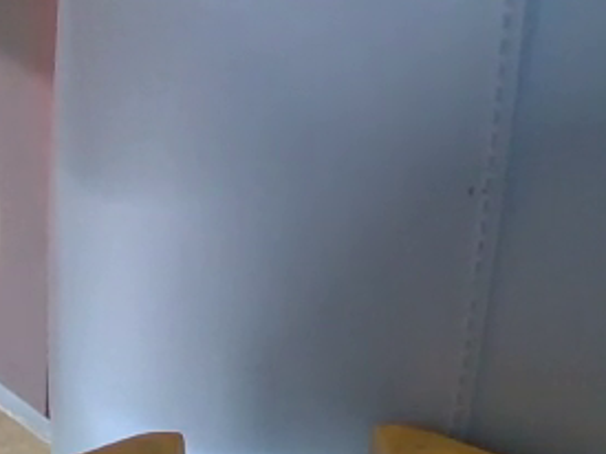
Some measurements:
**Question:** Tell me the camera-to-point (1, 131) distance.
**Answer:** Approximately 11.5 centimetres

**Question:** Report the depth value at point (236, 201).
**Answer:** Approximately 9.3 centimetres

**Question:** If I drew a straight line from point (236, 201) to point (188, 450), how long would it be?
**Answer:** Approximately 3.7 centimetres

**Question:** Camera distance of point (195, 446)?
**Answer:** Approximately 11.0 centimetres

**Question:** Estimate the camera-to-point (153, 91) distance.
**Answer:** Approximately 9.4 centimetres

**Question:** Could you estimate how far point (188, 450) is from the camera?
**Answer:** Approximately 11.1 centimetres

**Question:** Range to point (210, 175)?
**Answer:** Approximately 9.4 centimetres

